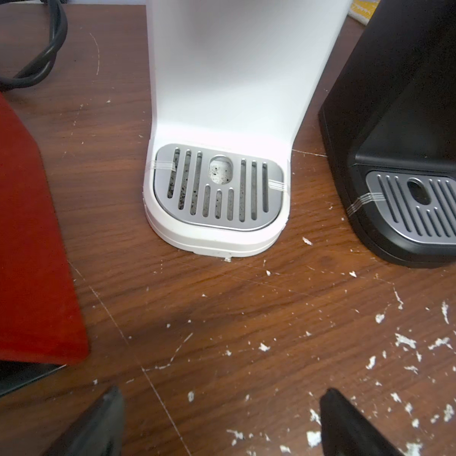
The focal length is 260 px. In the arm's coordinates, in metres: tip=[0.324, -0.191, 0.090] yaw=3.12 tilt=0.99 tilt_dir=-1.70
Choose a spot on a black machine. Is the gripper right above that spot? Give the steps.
Black machine: at (448, 64)
Spot straight below the gripper: (198, 387)
Offset right in the picture ≈ 0.148 m
Offset up in the picture ≈ 0.176 m
Picture right, in the arm's axes = (cos(yaw), sin(yaw)) = (cos(3.12), sin(3.12)) = (-1.000, 0.022)
Picture up, in the arm's axes = (-sin(yaw), cos(yaw)) = (-0.022, -1.000)
Move = offset right × picture right + offset up × picture up = 0.148 × (-1.000, 0.022) + 0.176 × (-0.022, -1.000) = (-0.152, -0.173) m
New position = tip + move = (0.324, -0.191) + (-0.152, -0.173) = (0.172, -0.364) m
Length of the move = √((-0.152)² + (-0.173)²) = 0.230 m
Lined up (within 0.02 m)? 0.230 ≥ 0.02, so no
